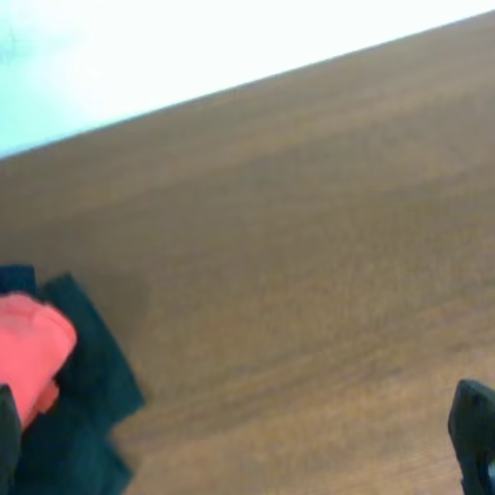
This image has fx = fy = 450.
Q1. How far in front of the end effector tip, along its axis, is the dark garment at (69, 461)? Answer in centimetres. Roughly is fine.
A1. About 15 centimetres.

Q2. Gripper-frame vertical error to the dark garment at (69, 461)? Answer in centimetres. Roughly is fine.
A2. Down by 21 centimetres.

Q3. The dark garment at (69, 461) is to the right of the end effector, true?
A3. no

